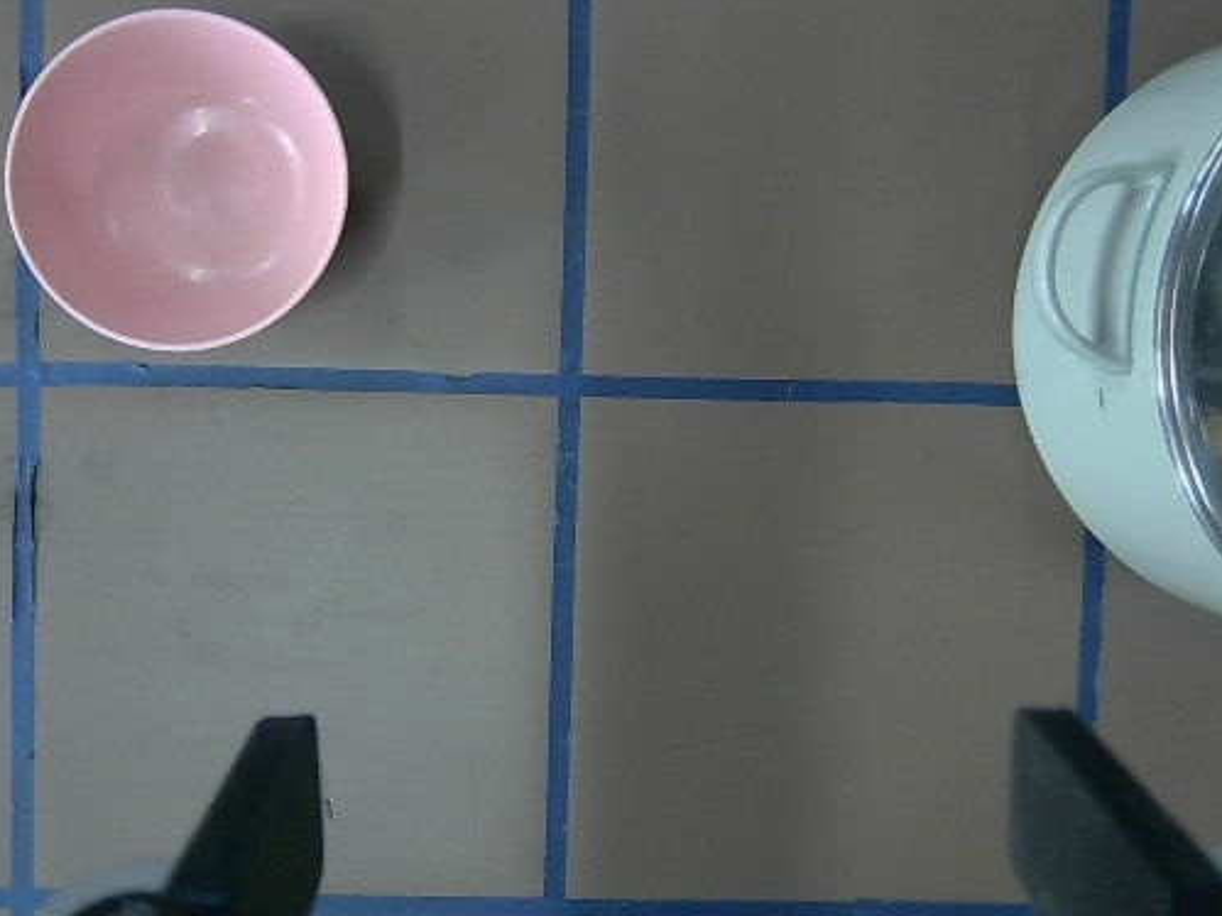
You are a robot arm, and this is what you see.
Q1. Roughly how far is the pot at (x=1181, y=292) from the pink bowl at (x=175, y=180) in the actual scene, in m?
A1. Around 0.398 m.

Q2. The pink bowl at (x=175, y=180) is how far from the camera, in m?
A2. Around 0.496 m.

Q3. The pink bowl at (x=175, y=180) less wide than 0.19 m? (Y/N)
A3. Y.

